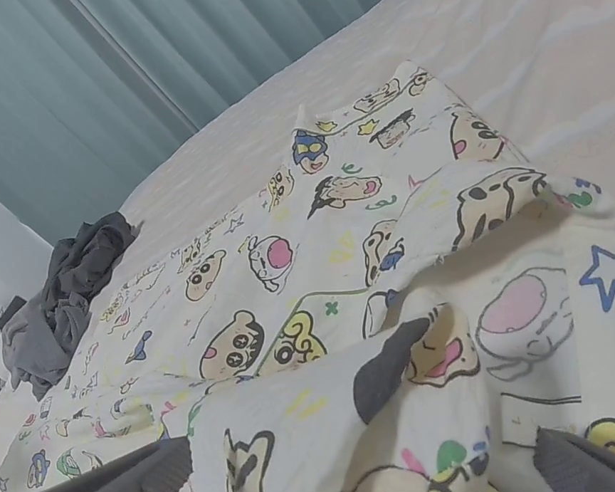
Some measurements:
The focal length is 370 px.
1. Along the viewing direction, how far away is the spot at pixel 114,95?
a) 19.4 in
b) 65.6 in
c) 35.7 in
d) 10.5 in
b) 65.6 in
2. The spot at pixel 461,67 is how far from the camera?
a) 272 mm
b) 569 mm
a) 272 mm
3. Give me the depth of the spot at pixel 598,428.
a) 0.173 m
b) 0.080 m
b) 0.080 m
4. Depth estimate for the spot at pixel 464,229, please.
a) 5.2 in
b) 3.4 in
a) 5.2 in
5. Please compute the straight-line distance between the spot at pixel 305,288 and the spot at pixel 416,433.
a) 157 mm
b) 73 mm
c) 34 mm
a) 157 mm
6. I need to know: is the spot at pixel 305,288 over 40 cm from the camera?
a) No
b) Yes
a) No
